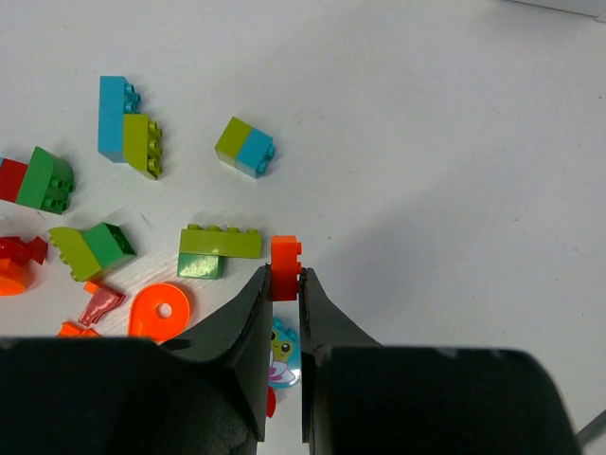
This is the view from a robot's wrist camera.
Which way, up or down in the image, would the dark green lego seen at (49, 184) have to slide to end up at the small green brick seen at (192, 265)?
1: up 2: down
=> 2: down
Along the camera's axes, how far is it from the lime-and-green brick seen at (215, 242) to the small green brick seen at (192, 265) in each of left/right, up/down and forward/back? (in inches)
=> 0.7 inches left, 0.7 inches down and 0.1 inches back.
which way does the dark green lego seen at (49, 184) need to move to get to the lime-and-green brick seen at (215, 242)? left or right?
1: left 2: right
=> 2: right
Hey, can you tell me if the lime-and-green brick seen at (215, 242) is wider than 1.6 inches?
1: No 2: Yes
=> 1: No
